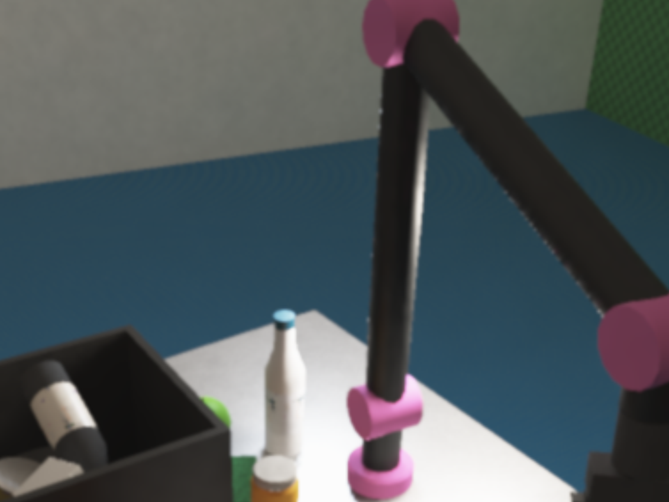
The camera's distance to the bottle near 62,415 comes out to 1.20 m.
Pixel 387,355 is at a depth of 1.29 m.
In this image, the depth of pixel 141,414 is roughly 1.39 m.
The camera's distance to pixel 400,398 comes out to 1.33 m.
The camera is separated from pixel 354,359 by 1.73 m.
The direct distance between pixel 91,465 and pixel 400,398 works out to 0.43 m.
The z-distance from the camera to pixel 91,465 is 1.17 m.
